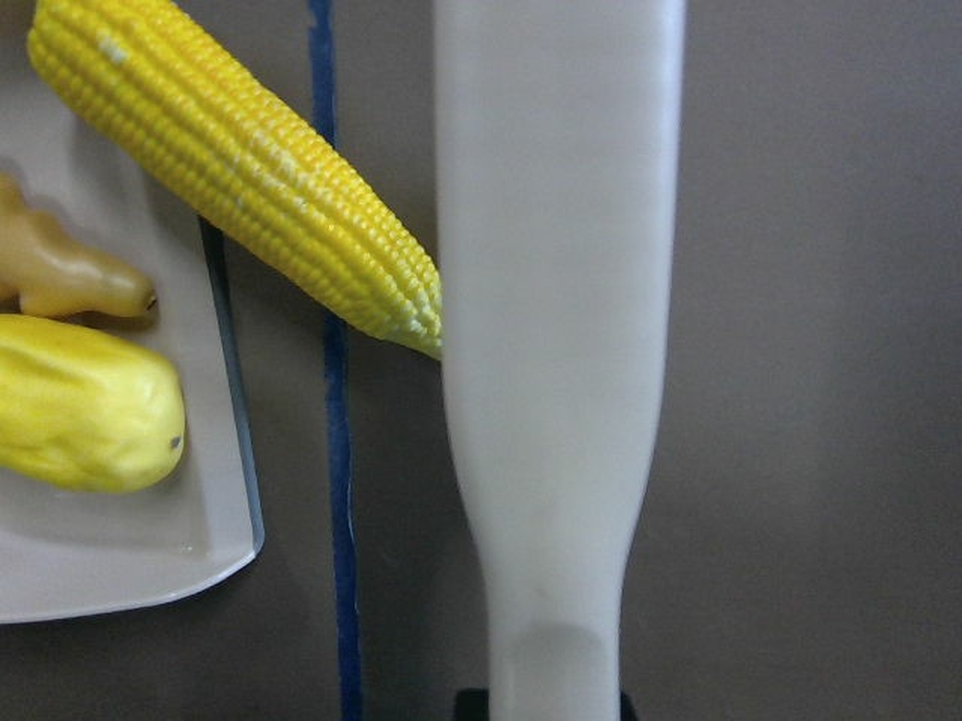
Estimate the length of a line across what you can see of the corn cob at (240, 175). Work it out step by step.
Real span: about 4.6 cm
Edge pixels: (207, 217), (293, 111)
Apparent span = sqrt((293 - 207)^2 + (217 - 111)^2) = 136 px
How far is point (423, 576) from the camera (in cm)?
30.2
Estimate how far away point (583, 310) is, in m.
0.100
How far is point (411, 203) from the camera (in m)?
0.277
